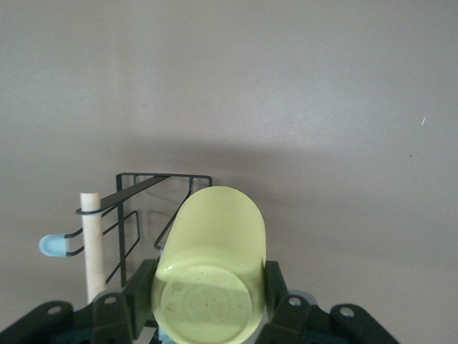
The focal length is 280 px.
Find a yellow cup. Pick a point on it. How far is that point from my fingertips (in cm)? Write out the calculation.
Where the fingertips would meet: at (212, 274), depth: about 16.4 cm
Yellow cup: at (207, 297), depth: about 12.7 cm
Ahead = object depth - fingertip depth = 12.7 - 16.4 = -3.7 cm
Right of the fingertips: about 0.0 cm
Down from the fingertips: about -0.2 cm
Total distance = sqrt(ahead^2 + right^2 + down^2) = sqrt((-3.7)^2 + 0.0^2 + (-0.2)^2) = 3.7 cm
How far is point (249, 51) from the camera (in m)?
0.343
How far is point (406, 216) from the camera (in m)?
0.353
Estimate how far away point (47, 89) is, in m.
0.377
